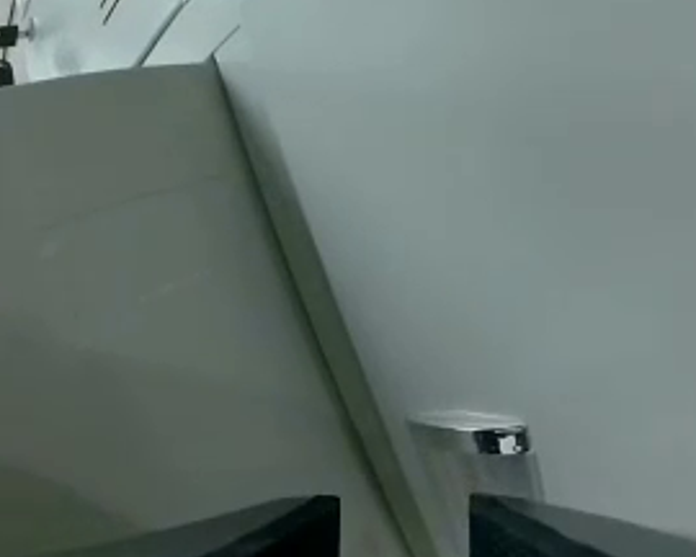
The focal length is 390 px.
1. Compute the depth of pixel (362, 279) in camera coordinates.
It's 12.6cm away.
2. What's the camera depth reading for pixel (222, 135)?
Depth: 14.4cm.
3. please estimate depth for pixel (648, 88)
The depth is 5.9cm.
